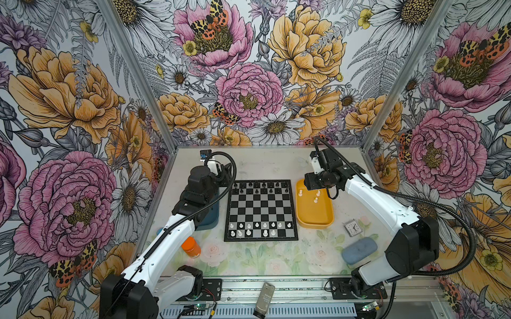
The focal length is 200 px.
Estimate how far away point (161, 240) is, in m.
0.478
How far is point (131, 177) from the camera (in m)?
0.885
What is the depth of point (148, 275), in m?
0.416
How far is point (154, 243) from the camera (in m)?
0.475
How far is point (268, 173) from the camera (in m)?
1.107
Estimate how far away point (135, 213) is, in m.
0.903
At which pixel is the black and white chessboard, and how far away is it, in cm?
(266, 212), 93.6 cm
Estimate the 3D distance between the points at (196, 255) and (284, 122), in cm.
79.4
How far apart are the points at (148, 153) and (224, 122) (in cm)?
42.2
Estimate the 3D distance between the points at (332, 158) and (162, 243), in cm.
54.0
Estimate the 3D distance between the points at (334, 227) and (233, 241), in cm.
45.4
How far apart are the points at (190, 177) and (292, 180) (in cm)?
61.4
